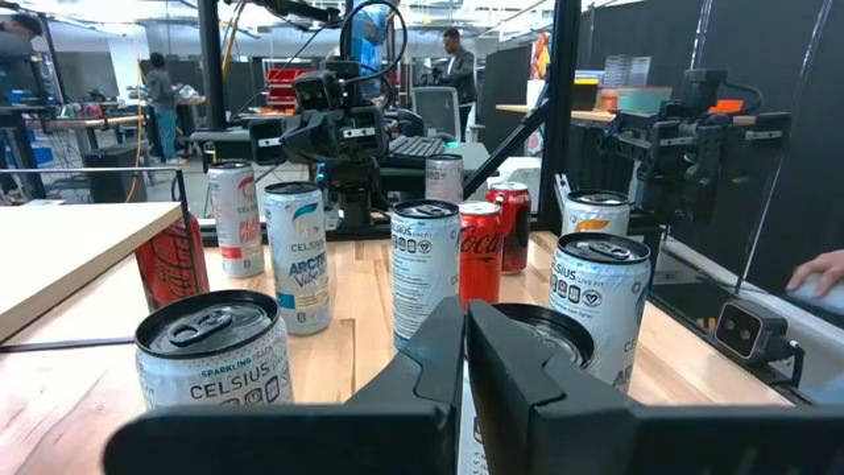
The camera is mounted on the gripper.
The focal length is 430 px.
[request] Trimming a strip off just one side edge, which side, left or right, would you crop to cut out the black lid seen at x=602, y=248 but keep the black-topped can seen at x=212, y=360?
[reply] Right
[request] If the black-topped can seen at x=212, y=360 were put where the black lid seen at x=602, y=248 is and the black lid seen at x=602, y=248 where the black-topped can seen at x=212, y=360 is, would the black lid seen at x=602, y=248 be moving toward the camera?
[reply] Yes
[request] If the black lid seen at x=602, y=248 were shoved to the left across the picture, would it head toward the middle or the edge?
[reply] The middle
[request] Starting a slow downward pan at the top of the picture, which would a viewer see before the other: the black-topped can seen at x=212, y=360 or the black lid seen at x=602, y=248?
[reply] The black lid
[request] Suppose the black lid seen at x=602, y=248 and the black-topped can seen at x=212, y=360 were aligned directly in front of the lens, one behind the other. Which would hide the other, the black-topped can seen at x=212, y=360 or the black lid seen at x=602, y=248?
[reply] The black-topped can
